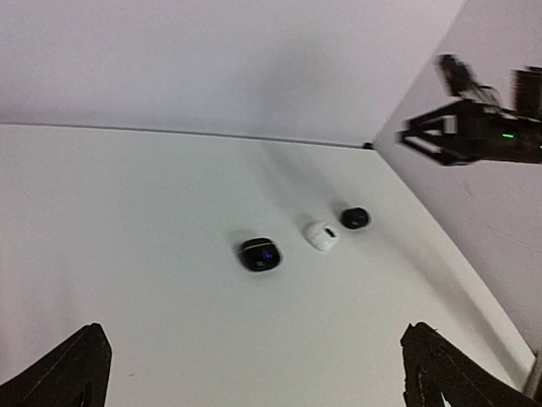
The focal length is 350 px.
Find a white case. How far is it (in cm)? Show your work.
Location: (322, 235)
Endpoints: (311, 245), (330, 226)
Size in the image = √((330 − 311)² + (245 − 226)²) = 27 px
Actual size ≈ 4.3 cm
Depth = focal length × actual size / size in the image = 350 × 4.3 / 27 = 55.7 cm
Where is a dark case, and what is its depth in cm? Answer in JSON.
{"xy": [354, 219], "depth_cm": 58.3}
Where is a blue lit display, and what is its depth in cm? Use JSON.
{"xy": [261, 254], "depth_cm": 42.9}
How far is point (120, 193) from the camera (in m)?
0.43
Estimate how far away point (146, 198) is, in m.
0.44
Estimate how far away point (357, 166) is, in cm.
78.8
